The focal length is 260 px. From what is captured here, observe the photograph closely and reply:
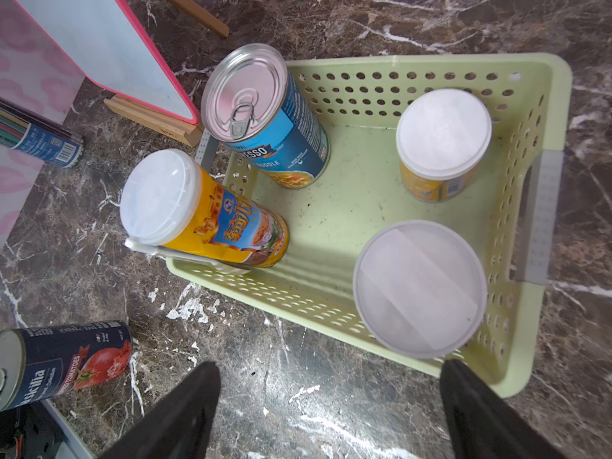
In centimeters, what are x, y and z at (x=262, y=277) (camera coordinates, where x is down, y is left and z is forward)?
(5.1, 4.9, 30.2)

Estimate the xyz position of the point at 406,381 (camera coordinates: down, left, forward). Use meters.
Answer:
(0.131, -0.094, 0.229)

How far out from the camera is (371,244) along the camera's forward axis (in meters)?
0.143

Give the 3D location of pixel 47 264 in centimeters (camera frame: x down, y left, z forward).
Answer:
(5.7, 44.6, 48.5)

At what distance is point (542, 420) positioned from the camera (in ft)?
0.609

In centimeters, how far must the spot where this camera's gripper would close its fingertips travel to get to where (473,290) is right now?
8.1

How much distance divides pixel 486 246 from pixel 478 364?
9.9 cm

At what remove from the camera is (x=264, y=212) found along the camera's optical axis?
0.852 ft

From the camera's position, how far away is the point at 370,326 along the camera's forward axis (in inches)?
5.37

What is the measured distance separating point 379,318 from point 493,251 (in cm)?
13.9

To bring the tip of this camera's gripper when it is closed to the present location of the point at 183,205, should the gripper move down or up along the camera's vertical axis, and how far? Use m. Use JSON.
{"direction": "up", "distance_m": 0.065}

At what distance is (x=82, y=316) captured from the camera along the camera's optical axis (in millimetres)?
422

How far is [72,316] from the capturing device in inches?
17.00

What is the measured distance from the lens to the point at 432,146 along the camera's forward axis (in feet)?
0.606

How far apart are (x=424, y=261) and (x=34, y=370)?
0.383 m

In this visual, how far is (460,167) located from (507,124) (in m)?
0.090

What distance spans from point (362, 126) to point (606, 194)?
226 millimetres

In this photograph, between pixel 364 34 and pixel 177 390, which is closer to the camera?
pixel 177 390

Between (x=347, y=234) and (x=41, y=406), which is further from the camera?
(x=41, y=406)

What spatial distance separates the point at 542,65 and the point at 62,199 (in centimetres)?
69.6

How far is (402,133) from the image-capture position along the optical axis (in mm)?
196

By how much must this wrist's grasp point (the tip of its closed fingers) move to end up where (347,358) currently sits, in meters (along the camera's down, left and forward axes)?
(0.069, -0.034, 0.160)

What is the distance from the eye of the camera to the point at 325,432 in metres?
0.249

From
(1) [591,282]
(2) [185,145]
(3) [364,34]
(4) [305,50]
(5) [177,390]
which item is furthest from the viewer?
(2) [185,145]

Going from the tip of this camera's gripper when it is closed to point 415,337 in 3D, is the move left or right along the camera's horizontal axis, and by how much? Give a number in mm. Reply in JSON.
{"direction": "right", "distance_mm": 47}

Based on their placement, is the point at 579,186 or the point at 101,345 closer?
the point at 579,186

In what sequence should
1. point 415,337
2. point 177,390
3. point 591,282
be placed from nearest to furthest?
point 177,390 < point 415,337 < point 591,282
